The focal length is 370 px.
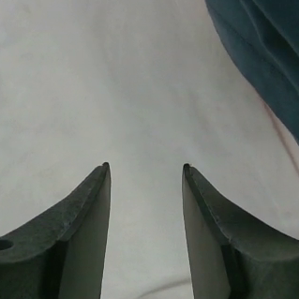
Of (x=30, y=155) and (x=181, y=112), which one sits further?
(x=30, y=155)

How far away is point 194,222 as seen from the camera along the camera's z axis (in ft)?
0.380

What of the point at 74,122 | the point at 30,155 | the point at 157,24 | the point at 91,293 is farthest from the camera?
the point at 30,155

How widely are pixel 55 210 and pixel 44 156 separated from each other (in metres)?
0.180

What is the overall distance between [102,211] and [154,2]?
138 mm

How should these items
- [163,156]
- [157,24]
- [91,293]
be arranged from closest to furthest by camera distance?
[91,293], [157,24], [163,156]

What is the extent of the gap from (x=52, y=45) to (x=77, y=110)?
0.155ft

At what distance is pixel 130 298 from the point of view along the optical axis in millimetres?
273

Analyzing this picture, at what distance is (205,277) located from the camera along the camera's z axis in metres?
0.096

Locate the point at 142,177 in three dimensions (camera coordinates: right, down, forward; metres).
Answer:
(-0.004, 0.018, 0.243)

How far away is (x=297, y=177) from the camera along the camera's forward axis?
0.668ft

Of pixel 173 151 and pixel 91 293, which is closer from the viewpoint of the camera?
pixel 91 293

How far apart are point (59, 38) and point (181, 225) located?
0.148 meters

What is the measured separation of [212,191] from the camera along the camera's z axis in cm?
11.5

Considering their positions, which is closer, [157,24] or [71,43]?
[157,24]

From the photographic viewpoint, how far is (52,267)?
6.5cm

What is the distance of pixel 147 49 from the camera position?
0.219 meters

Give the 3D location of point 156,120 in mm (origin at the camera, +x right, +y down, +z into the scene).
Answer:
(5, -18, 229)

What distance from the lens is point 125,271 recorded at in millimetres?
269

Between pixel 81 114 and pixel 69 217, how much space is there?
0.162 metres

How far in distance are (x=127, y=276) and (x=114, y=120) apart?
114mm

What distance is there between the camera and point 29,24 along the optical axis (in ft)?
0.816

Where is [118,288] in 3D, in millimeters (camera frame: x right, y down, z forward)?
(-23, 102, 275)
